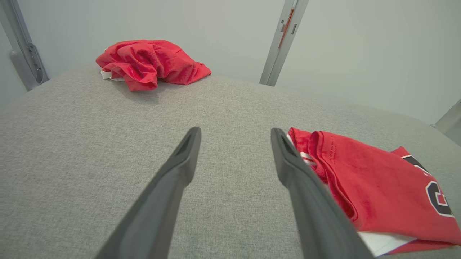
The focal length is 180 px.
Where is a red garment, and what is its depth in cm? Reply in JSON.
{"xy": [141, 60], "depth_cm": 28.1}
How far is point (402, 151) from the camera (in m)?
0.263
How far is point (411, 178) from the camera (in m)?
0.215
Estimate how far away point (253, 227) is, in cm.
18.0
